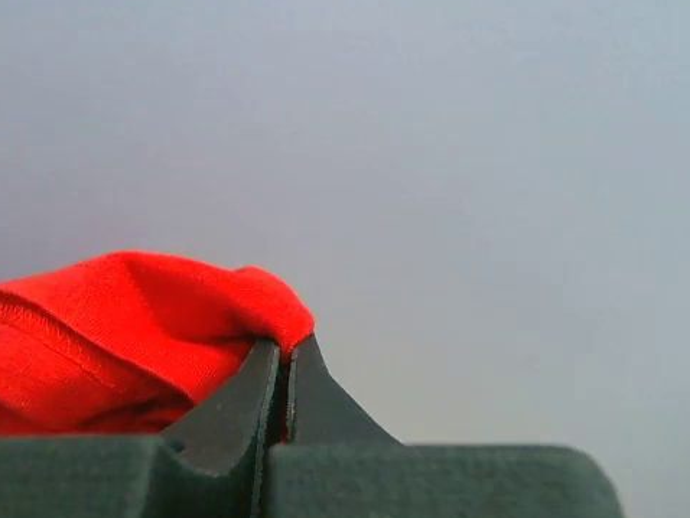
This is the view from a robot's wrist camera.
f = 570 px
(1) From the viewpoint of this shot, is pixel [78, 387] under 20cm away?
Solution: Yes
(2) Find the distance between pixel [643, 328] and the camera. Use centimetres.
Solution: From the viewpoint of this photo, pixel [643, 328] is 67.2cm away.
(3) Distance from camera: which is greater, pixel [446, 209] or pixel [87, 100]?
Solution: Comparing pixel [446, 209] with pixel [87, 100], the object at greater depth is pixel [446, 209].
